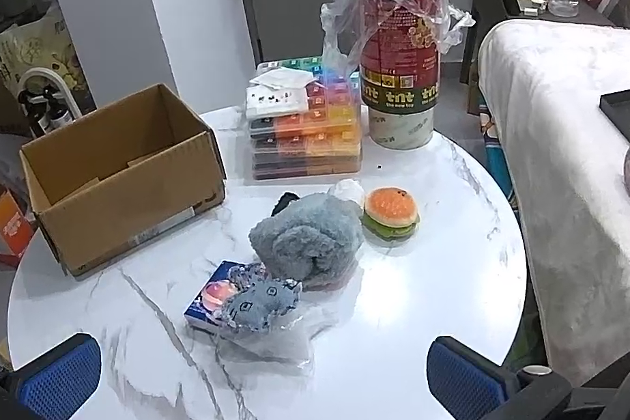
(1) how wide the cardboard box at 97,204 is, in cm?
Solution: 19.9 cm
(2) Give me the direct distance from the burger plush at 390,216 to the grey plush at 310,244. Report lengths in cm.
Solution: 10.3 cm
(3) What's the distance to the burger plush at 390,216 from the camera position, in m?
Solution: 0.489 m
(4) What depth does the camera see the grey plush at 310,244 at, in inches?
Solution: 17.1 in
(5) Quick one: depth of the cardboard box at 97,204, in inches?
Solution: 19.5 in
